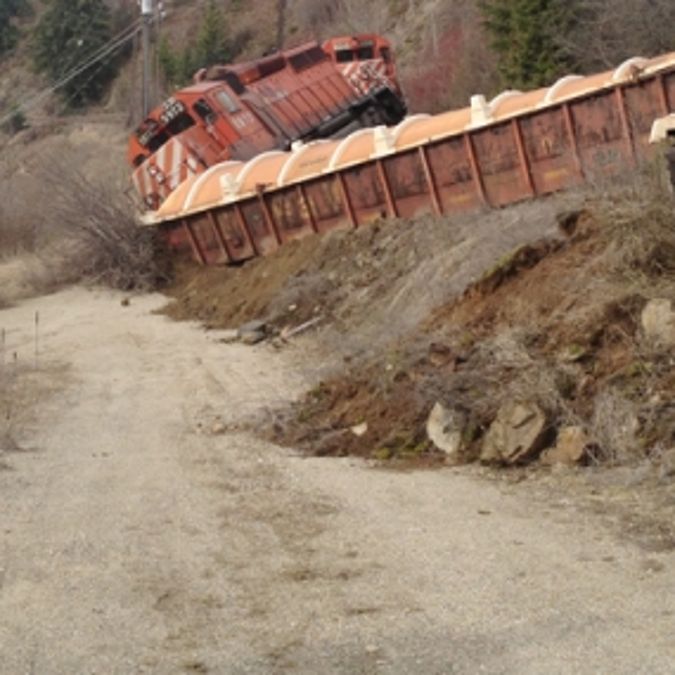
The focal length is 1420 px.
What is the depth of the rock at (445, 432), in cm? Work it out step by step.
Edge pixels: (445, 404), (445, 456)
Real size ≈ 39.5 cm
Size in the image = 456 - 404 = 52 px
Depth = focal length * real size / size in the image = 1420 * 39.5 / 52 = 1078.7 cm
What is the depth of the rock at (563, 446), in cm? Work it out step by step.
Edge pixels: (540, 454), (589, 454)
Real size ≈ 34.3 cm
Size in the image = 589 - 540 = 49 px
Depth = focal length * real size / size in the image = 1420 * 34.3 / 49 = 994.0 cm
